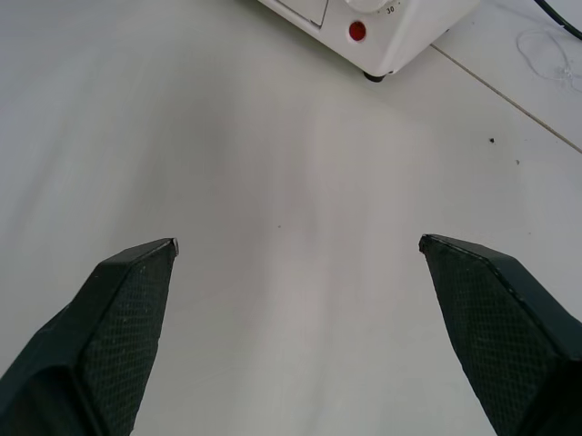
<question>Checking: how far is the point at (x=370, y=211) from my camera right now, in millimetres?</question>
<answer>Approx. 218 mm</answer>
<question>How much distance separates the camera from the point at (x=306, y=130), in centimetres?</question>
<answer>Approx. 24.4 cm</answer>
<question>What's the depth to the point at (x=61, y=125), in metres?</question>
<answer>Approx. 0.210 m</answer>
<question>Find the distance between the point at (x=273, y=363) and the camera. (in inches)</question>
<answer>Approx. 6.6 in</answer>
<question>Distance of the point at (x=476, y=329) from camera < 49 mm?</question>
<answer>No</answer>
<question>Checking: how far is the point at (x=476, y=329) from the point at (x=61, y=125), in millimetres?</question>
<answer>Approx. 233 mm</answer>
